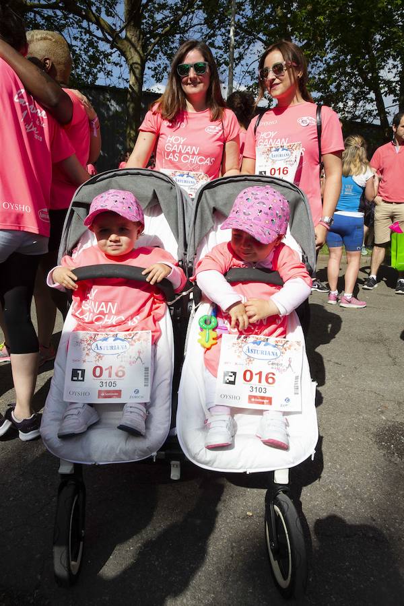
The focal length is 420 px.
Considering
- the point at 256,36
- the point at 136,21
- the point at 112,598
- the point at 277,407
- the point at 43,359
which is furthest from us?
the point at 256,36

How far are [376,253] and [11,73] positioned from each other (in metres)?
5.40

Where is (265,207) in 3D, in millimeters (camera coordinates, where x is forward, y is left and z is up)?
(2186, -334, 504)

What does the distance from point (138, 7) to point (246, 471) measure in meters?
11.6

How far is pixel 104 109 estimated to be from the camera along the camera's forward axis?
14344 millimetres

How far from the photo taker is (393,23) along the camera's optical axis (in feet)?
36.0

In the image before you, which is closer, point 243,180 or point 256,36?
point 243,180

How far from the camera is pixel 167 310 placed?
2.38 m

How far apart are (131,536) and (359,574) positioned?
989 millimetres

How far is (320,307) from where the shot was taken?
17.4ft

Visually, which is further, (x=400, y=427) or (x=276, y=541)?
(x=400, y=427)

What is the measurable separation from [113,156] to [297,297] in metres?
14.1

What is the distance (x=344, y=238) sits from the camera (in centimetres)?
530

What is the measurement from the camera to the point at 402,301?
18.6ft

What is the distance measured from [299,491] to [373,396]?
51.2 inches

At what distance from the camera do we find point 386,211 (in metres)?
5.91

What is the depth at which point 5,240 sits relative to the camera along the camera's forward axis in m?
2.13

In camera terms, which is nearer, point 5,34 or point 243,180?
point 5,34

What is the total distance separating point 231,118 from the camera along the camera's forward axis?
2996 mm

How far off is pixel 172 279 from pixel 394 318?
143 inches

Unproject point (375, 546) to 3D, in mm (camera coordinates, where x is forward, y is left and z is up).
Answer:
(1864, -777, -1091)

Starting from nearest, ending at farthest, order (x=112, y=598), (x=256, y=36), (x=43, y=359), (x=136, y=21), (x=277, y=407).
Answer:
(x=112, y=598) < (x=277, y=407) < (x=43, y=359) < (x=136, y=21) < (x=256, y=36)

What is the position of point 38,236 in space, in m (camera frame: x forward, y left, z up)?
(2.29, 0.90, 0.37)
